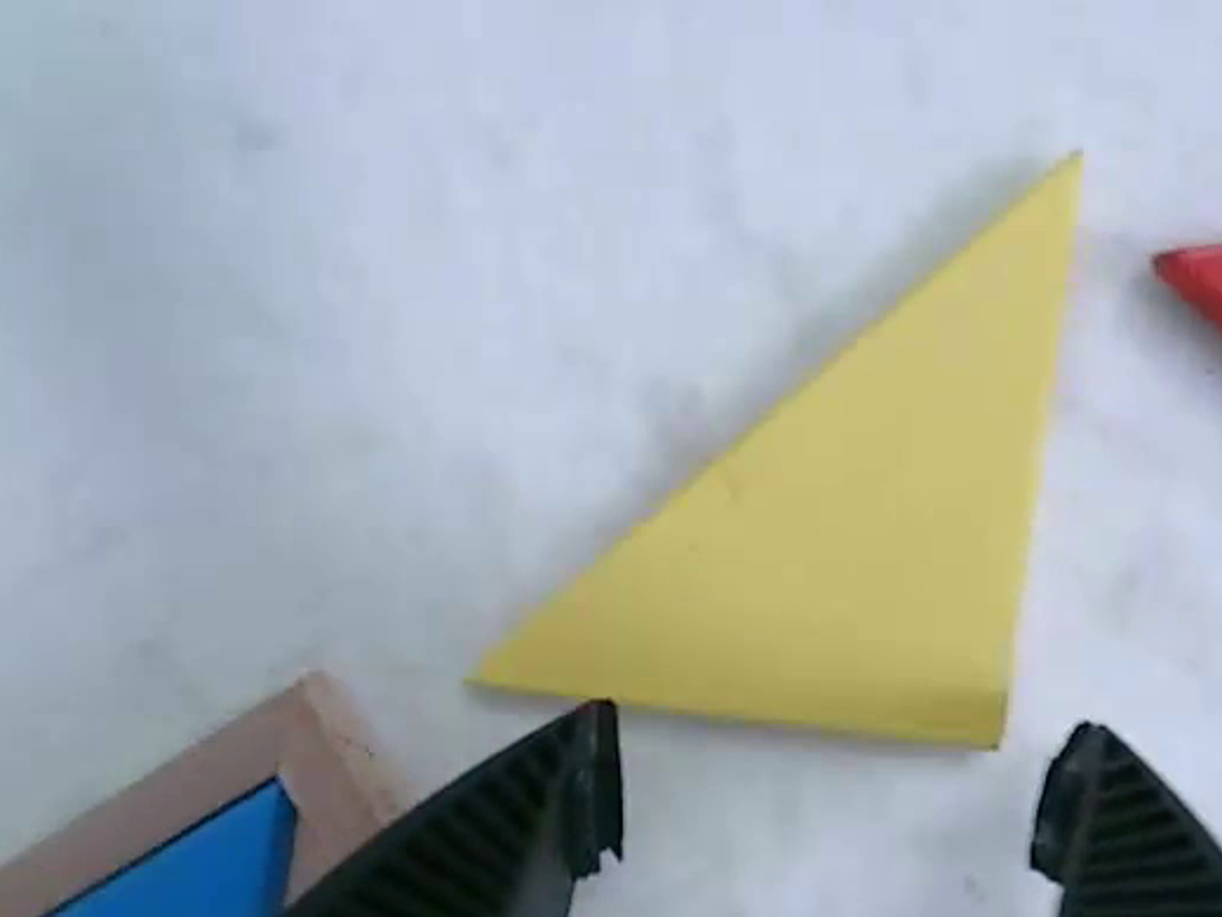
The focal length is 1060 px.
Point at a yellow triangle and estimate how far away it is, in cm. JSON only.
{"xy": [847, 577], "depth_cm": 13.7}
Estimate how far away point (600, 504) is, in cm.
14.8
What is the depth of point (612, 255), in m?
0.137
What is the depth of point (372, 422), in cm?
15.3
